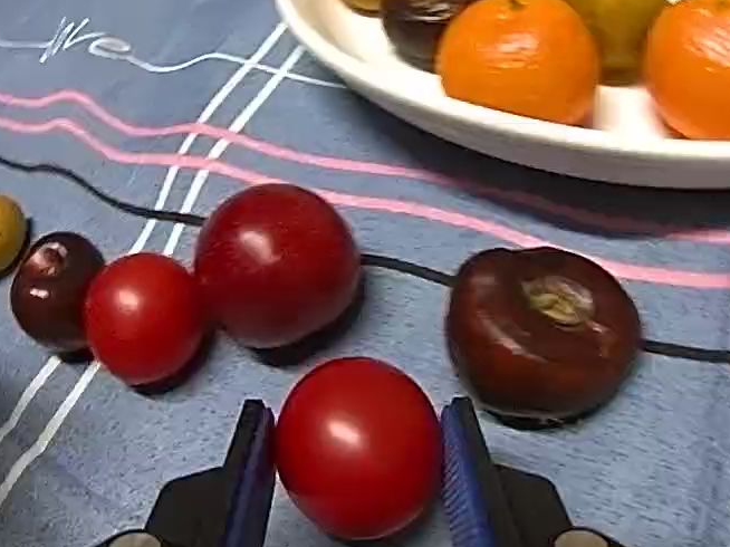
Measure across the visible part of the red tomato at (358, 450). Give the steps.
Real size ~ 3.3 cm
Edge pixels: (351, 358), (365, 542)
Apparent size = sqrt((365 - 351)**2 + (542 - 358)**2) = 185 px
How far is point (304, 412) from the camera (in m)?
0.116
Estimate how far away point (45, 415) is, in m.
0.165
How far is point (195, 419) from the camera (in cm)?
15.9
